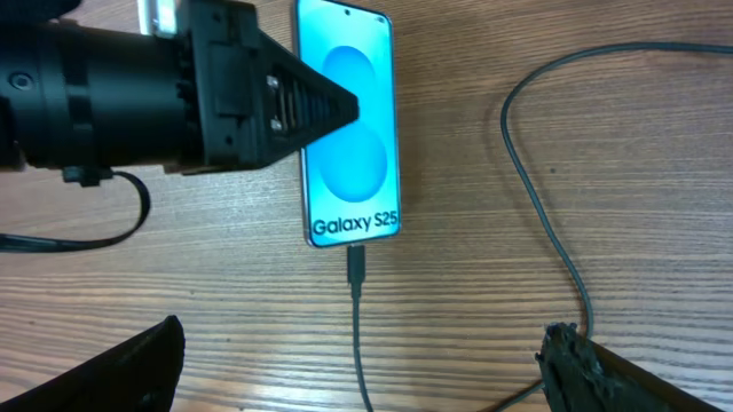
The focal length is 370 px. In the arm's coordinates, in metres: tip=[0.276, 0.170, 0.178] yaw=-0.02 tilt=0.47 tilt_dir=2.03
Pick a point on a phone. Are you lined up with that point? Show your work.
Phone: pixel (349, 161)
Where the gripper would land: (421, 247)
Error right in the picture ~ -0.039 m
Error up in the picture ~ 0.059 m
Picture right, in the arm's axes = (cos(yaw), sin(yaw)) = (cos(-0.02), sin(-0.02)) = (1.000, -0.020)
Picture up, in the arm's axes = (-sin(yaw), cos(yaw)) = (0.020, 1.000)
Move = error right * picture right + error up * picture up = -0.039 * (1.000, -0.020) + 0.059 * (0.020, 1.000) = (-0.038, 0.060) m
Target = tip + move = (0.276, 0.170) + (-0.038, 0.060) = (0.238, 0.230) m
Length of the move = sqrt((-0.038)**2 + 0.060**2) = 0.071 m
Lined up (within 0.02 m)? 0.071 >= 0.02, so no
